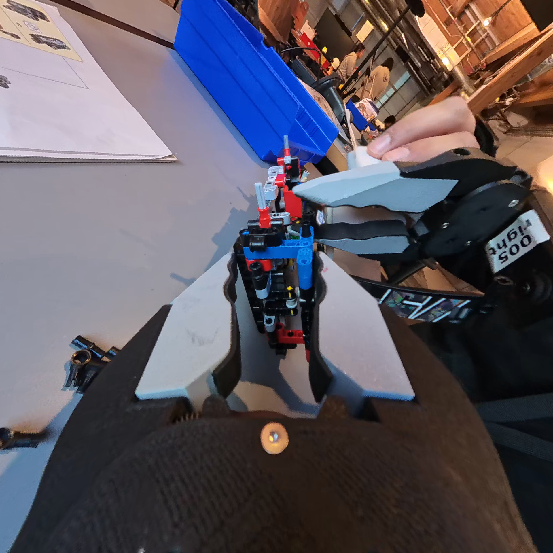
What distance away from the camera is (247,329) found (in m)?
0.20

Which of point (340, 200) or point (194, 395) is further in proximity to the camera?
point (340, 200)

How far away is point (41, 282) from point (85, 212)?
0.06 m

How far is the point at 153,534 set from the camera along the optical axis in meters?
0.04

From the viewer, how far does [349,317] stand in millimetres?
86

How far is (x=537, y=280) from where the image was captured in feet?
0.46

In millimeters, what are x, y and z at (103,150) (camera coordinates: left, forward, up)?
(143, 192, 104)

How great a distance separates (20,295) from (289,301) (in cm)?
14.0

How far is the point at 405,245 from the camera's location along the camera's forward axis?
0.19 m

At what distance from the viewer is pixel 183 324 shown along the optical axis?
0.08m

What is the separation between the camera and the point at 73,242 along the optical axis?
5.64 inches

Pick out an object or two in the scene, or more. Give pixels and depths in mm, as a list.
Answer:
- instruction booklet [60,104]: 187 mm
- blue bin [239,75]: 369 mm
- grey table [90,239]: 151 mm
- partly built lego model [278,299]: 149 mm

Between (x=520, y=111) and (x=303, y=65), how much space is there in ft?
22.25

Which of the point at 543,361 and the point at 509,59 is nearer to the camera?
the point at 543,361

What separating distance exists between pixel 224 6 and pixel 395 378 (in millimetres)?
638

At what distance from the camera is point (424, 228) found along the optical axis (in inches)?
7.25

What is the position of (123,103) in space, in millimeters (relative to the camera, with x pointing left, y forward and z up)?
(159, 241, 179)
